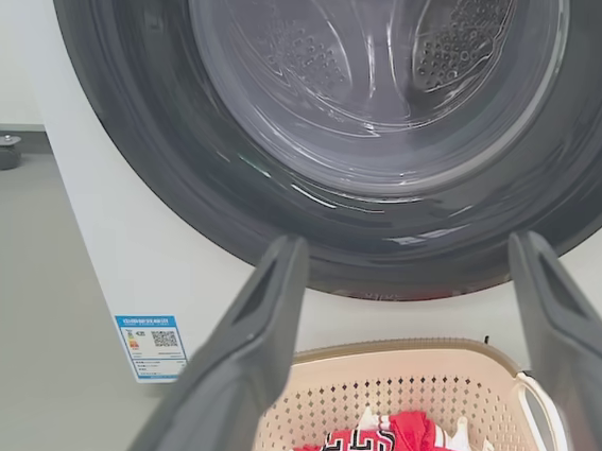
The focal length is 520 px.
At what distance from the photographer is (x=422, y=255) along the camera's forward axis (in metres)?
0.464

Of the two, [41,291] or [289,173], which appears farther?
[41,291]

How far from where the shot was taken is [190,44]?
45.2cm

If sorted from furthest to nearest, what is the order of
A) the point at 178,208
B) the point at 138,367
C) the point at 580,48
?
the point at 138,367 > the point at 178,208 > the point at 580,48

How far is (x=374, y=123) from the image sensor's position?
0.493 metres

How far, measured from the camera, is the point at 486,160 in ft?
1.432

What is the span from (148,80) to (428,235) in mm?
271

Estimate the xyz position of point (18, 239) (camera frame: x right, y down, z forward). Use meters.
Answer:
(-0.459, 0.021, 0.952)

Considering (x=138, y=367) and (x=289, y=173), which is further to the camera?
(x=138, y=367)

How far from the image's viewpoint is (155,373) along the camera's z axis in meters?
0.680

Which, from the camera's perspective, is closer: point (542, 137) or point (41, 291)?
point (542, 137)

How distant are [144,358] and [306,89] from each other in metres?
0.385

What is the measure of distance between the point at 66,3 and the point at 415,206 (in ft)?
1.055

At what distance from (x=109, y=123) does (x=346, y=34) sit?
0.705ft

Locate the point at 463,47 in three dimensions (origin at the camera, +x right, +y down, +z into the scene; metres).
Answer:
(0.143, -0.158, 0.433)

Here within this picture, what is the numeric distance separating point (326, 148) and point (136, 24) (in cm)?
18.9

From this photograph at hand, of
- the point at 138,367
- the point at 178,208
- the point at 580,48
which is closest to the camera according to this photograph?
the point at 580,48

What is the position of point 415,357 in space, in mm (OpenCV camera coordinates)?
(123, 141, 548)

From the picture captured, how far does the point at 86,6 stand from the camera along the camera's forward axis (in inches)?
16.23

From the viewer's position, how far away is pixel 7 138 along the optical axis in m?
1.210

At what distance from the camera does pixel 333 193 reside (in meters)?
0.488

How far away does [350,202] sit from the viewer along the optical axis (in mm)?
486

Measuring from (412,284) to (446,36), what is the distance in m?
0.229
